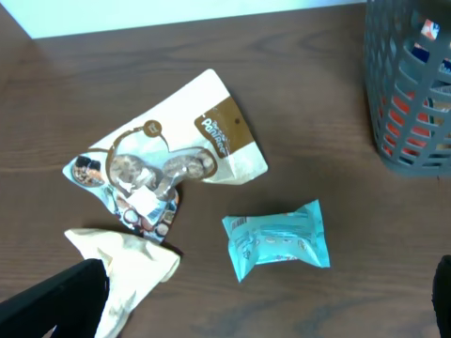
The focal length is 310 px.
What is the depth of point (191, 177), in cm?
41.8
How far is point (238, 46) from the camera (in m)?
0.573
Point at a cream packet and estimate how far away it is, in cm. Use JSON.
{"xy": [132, 272], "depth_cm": 35.7}
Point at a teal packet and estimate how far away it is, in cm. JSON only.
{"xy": [276, 238], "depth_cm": 34.7}
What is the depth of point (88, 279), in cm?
8.8
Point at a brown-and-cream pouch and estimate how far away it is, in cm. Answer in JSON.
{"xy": [203, 141], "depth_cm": 41.9}
